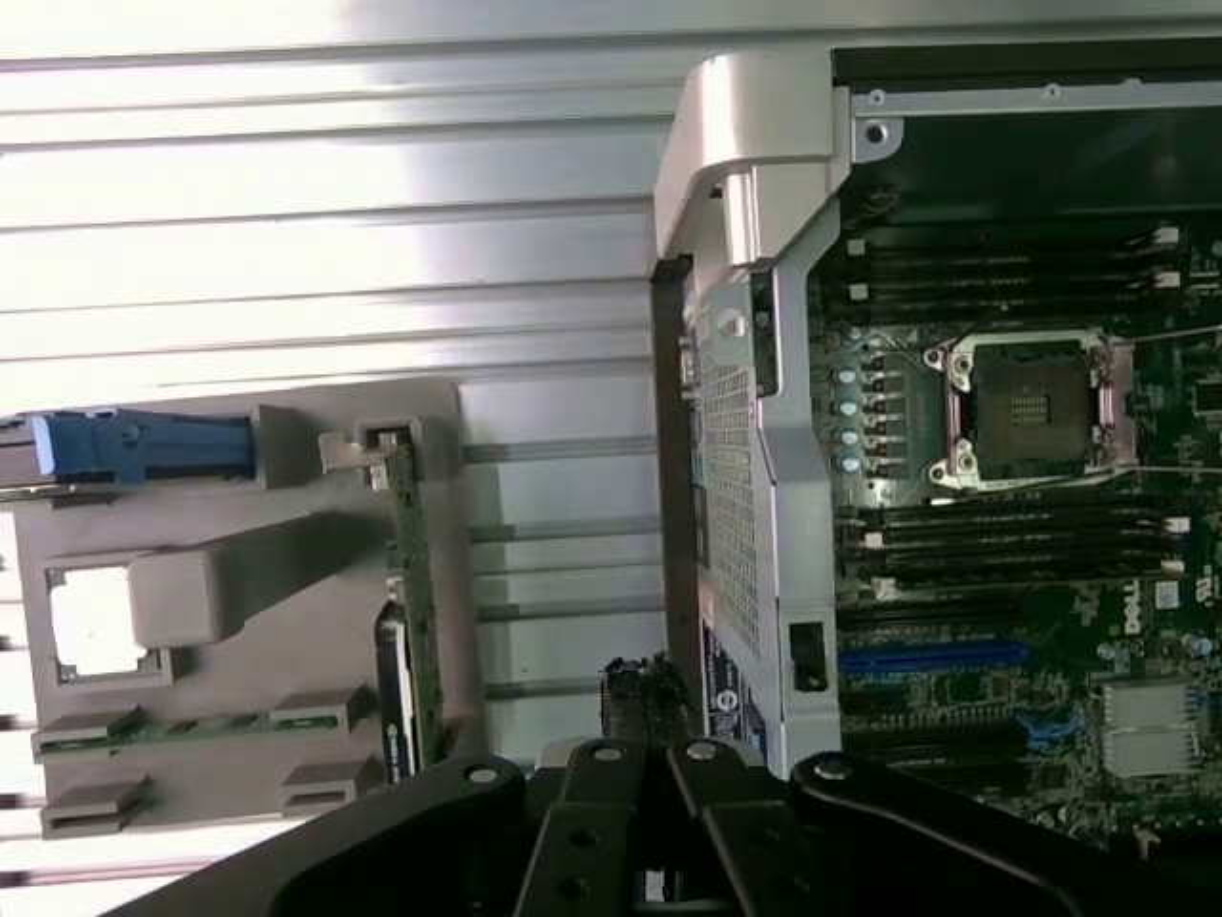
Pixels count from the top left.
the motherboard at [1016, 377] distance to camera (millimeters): 358
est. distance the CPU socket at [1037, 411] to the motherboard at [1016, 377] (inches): 0.8
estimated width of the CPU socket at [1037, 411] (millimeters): 85
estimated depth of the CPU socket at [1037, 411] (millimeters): 359
